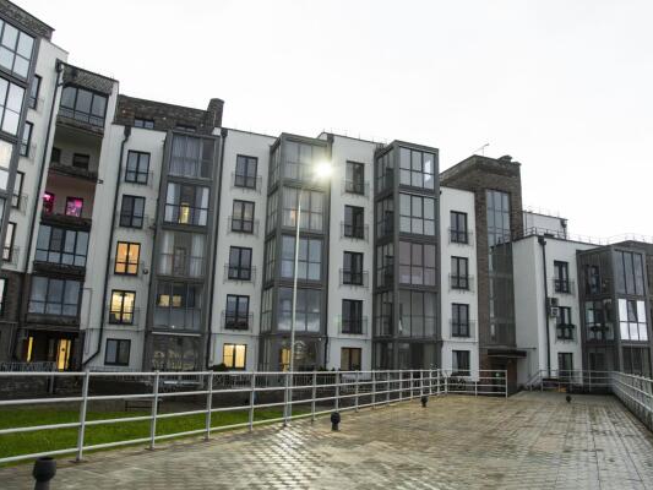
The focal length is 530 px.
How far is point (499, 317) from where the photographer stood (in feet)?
127

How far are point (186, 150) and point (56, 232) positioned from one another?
373 inches

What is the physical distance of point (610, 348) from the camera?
3693 cm

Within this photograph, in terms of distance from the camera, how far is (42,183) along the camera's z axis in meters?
31.2

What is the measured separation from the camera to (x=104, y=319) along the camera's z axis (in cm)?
3139

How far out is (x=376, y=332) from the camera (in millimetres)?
34693

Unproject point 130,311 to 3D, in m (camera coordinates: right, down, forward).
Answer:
(-11.92, 4.06, 32.07)

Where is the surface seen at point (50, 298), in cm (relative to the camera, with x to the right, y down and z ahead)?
(-1656, 320, 3172)

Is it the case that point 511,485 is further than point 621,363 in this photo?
No

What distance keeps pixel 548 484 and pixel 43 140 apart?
3265 cm

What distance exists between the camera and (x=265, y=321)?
3300 cm

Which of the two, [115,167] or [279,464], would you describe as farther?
[115,167]

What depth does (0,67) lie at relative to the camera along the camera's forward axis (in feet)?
85.3

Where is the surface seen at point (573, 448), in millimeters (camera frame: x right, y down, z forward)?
(4875, 4017, 10312)

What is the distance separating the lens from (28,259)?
30.4m

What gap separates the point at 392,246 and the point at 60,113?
75.5 feet

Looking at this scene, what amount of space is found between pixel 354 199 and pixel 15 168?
20.4 metres

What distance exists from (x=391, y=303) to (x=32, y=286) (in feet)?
71.6

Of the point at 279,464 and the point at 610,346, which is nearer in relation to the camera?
the point at 279,464

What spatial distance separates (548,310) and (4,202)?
34.7 metres

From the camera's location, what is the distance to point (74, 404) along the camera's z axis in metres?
22.0
